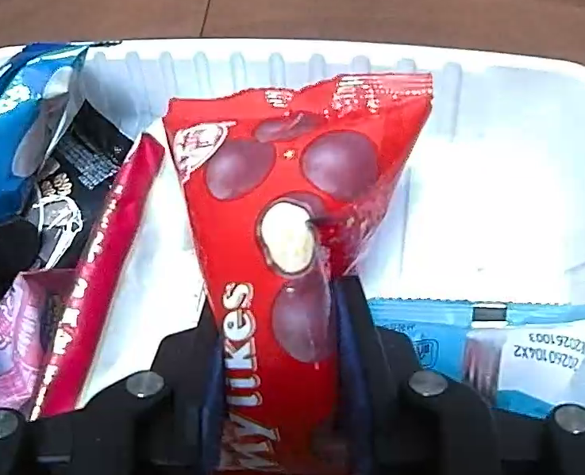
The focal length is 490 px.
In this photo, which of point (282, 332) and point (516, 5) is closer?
point (282, 332)

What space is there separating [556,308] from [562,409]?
0.046 meters

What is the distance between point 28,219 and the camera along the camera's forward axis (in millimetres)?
144

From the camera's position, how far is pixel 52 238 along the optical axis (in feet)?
0.468

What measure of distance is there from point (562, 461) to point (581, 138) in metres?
0.120

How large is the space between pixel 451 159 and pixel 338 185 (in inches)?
3.23

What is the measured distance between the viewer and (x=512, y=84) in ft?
0.481

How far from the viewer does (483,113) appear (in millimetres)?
156

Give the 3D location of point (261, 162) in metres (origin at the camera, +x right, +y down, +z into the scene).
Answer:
(-0.007, -0.016, 0.103)

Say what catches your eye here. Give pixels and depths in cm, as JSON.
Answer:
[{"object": "red stick pack", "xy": [107, 271], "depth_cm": 12.7}, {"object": "red chocolate-ball bag", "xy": [294, 222], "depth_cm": 9.8}, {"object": "light blue packet", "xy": [512, 350], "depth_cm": 10.8}]

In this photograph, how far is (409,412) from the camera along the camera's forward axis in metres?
0.076

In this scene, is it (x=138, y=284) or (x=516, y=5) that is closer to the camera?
(x=138, y=284)

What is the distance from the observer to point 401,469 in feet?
0.225

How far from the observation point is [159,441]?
0.073 metres

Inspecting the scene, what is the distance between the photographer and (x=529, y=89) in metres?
0.146

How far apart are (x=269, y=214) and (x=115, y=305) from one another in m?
0.058

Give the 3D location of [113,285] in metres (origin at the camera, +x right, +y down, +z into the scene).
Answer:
(-0.049, 0.014, 0.128)

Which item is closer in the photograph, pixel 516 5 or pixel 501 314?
pixel 501 314
